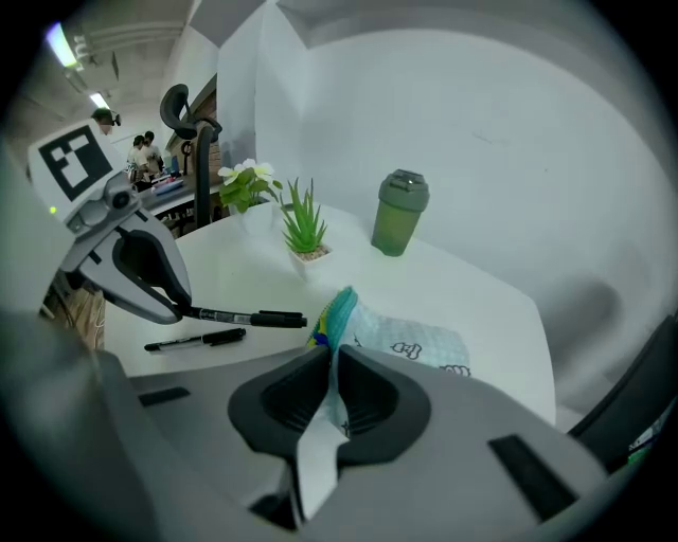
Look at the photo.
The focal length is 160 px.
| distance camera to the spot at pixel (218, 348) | 14.3 centimetres |
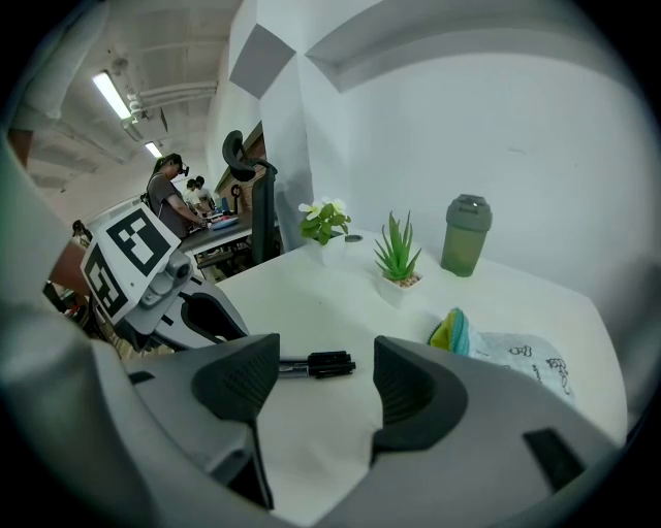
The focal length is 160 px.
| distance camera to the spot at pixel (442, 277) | 26.8 centimetres |
